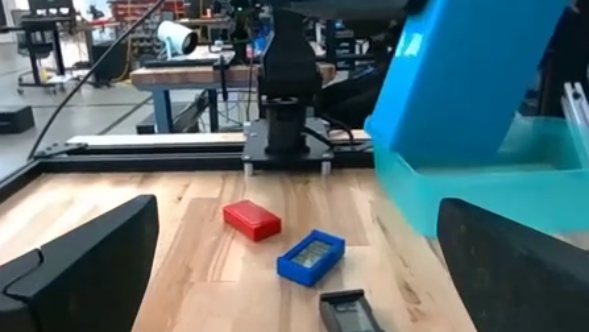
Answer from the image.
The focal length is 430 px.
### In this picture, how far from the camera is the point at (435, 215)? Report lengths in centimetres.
43.0 centimetres or so.

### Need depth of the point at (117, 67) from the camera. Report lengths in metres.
The point at (117, 67) sits about 4.491 metres away.

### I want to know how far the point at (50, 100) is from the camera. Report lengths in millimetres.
Estimated at 4069 millimetres.

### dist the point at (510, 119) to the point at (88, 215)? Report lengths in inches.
Somewhere around 18.8 inches.

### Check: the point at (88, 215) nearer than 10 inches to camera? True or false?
False.

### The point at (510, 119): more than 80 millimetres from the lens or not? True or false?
True.

